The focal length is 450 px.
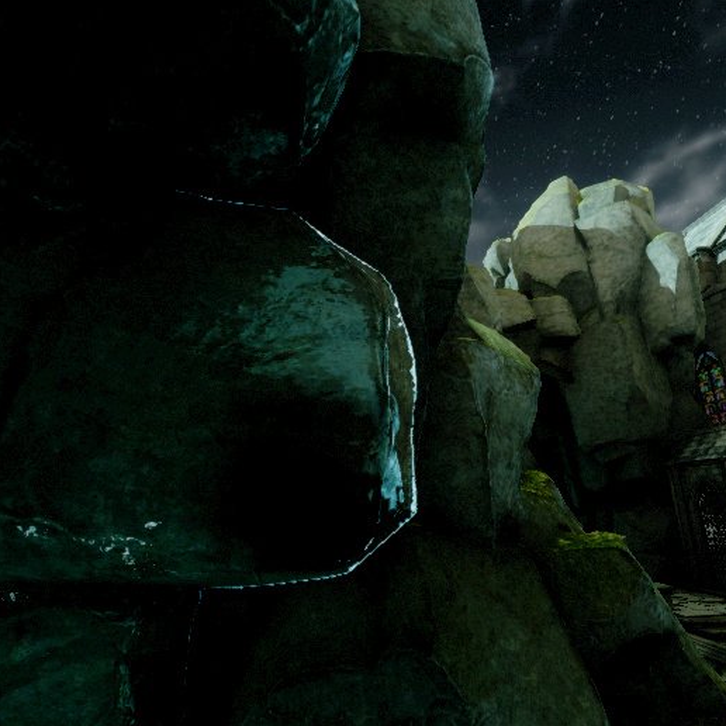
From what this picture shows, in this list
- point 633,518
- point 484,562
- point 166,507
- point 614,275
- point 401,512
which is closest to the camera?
point 166,507

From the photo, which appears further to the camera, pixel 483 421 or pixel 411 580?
pixel 483 421

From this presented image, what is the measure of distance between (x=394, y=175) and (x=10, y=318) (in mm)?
4051

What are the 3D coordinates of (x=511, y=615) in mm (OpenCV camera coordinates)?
(1675, 2866, 4935)

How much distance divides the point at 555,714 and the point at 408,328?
170 inches

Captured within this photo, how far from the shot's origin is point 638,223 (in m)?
24.2

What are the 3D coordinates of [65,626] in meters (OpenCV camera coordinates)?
(-2.54, 2.25, 3.65)

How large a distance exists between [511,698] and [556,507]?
4.03 metres

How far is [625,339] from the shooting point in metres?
22.4

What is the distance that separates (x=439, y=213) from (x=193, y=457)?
4.15 m

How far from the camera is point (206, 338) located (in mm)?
3426

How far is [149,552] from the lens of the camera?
321cm

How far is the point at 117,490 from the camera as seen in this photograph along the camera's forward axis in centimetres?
317

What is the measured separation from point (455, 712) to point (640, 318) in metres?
24.0

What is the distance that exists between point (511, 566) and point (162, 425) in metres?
4.46

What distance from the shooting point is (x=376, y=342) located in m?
3.61

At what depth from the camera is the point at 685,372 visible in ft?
75.4

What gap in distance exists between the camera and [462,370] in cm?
609

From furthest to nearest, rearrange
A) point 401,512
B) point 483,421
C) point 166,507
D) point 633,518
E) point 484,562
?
point 633,518 > point 483,421 > point 484,562 > point 401,512 > point 166,507

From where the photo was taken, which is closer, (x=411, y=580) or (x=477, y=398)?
(x=411, y=580)

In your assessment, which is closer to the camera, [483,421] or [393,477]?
[393,477]

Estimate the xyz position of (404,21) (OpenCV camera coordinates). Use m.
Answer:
(0.42, -3.45, 4.83)

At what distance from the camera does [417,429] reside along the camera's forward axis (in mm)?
5010
